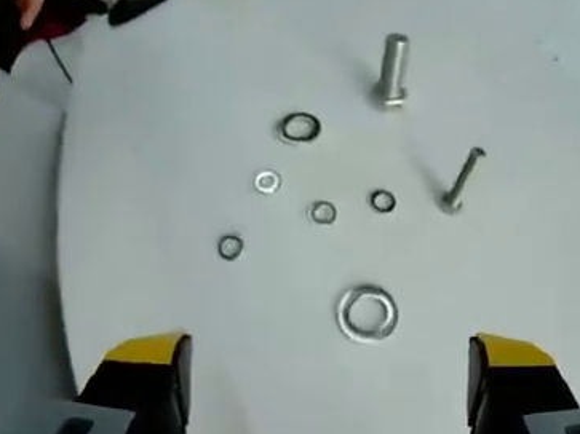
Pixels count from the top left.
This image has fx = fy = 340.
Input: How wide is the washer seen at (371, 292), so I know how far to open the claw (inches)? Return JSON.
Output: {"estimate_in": 1.4}
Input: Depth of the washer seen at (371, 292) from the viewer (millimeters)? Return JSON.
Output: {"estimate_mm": 195}
